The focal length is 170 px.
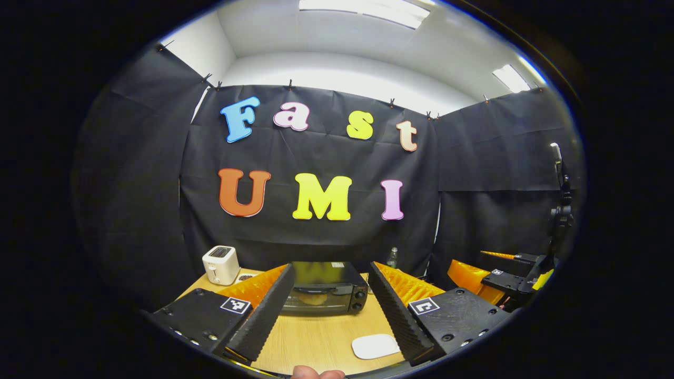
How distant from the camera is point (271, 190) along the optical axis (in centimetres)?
85.5

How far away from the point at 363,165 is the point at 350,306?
2.738 feet

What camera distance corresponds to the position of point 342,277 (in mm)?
504

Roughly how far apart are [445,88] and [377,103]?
109.7cm

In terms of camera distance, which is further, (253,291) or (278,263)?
(278,263)

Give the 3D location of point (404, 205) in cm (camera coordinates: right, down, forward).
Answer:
(43.4, 9.0, 101.3)

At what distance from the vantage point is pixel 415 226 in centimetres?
102.0

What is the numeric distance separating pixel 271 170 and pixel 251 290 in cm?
85.8

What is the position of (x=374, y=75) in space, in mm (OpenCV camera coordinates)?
(322, -1135, 1072)

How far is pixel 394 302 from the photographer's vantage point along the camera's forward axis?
0.256ft

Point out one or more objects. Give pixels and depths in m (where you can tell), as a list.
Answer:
- light wood-grain table [321, 337]
- black oven [324, 289]: 0.424 m

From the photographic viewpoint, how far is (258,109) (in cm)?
84.3

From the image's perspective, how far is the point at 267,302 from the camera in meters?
0.076

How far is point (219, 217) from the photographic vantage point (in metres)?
0.744

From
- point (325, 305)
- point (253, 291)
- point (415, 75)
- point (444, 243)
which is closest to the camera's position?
point (253, 291)

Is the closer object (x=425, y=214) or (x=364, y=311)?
(x=364, y=311)

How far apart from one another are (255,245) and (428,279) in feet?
4.015

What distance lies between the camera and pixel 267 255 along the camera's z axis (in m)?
0.804
